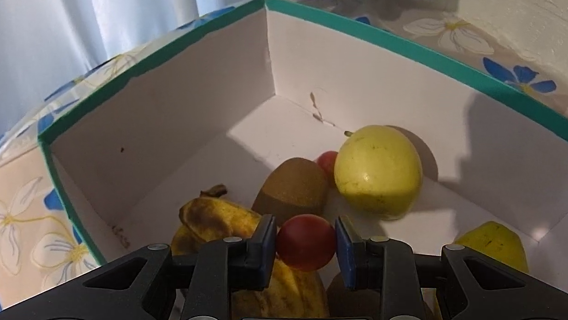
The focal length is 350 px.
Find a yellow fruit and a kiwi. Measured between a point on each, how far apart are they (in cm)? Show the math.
Yellow fruit: pixel (494, 245), depth ≈ 16.4 cm
Kiwi: pixel (291, 190), depth ≈ 22.4 cm
Offset in the image plane ≈ 11.6 cm
Depth offset = 22.4 - 16.4 = 6.0 cm
Total distance = sqrt(offset in the image plane^2 + depth offset^2) = sqrt(11.6^2 + 6.0^2) = 13.1 cm
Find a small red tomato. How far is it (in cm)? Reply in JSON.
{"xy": [306, 241], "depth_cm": 14.0}
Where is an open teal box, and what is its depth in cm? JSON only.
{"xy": [438, 59], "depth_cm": 20.1}
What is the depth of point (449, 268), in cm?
8.4
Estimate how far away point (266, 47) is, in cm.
30.2
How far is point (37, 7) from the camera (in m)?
0.325
